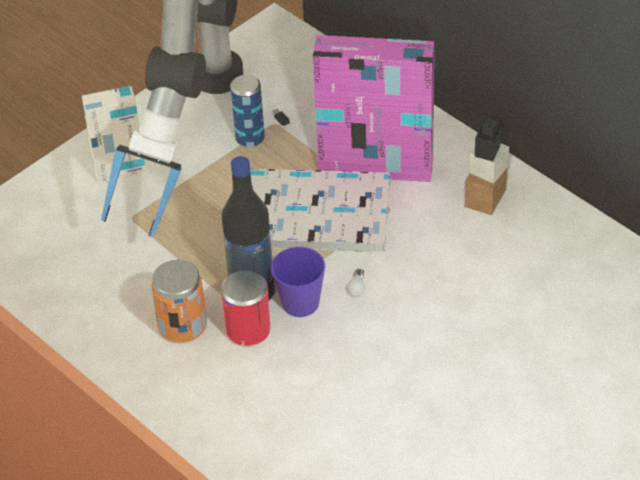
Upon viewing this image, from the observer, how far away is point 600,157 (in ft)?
11.096

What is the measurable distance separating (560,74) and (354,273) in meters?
0.506

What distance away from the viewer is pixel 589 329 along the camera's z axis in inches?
123.91

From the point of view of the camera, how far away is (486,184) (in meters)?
3.285

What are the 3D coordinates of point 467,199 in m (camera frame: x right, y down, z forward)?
(0.253, -0.070, 3.324)

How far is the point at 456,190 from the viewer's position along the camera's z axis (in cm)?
337.0

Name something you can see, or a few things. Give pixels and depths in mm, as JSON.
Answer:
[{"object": "can", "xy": [247, 111], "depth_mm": 3389}, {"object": "jar", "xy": [179, 301], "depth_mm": 3081}]

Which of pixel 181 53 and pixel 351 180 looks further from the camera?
pixel 351 180

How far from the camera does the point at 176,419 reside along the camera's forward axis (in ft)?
10.018

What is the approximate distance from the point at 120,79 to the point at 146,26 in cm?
19.1

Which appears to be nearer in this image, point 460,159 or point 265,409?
point 265,409

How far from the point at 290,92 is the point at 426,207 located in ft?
1.256

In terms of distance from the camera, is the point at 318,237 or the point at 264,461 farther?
the point at 318,237

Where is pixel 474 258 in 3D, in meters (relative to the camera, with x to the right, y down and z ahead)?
(0.260, 0.031, 3.261)

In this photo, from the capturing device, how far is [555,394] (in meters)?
3.060

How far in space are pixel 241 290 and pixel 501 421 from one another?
0.461 m

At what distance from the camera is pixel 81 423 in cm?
292.0

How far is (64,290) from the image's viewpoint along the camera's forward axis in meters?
3.246
